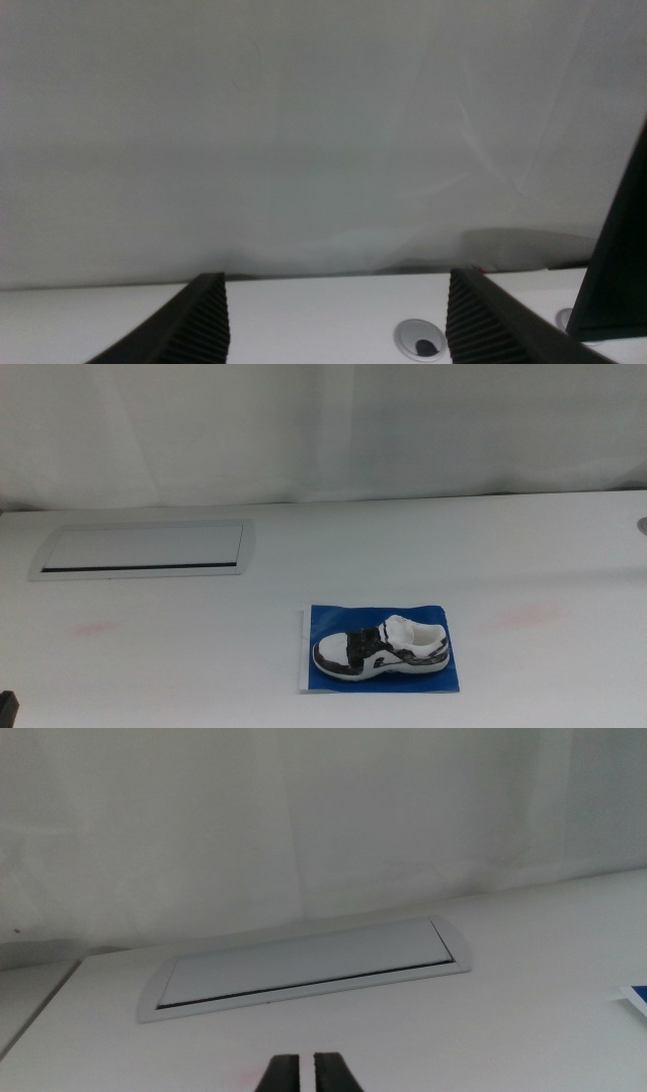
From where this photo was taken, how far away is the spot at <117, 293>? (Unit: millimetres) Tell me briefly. 539 mm from the camera.
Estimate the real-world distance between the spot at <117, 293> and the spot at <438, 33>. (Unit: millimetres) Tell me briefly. 462 mm or so.
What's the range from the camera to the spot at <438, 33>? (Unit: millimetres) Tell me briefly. Approximately 472 mm.
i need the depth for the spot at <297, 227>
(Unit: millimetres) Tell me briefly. Approximately 574 mm.
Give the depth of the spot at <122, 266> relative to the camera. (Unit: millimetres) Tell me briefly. Depth: 549 mm.
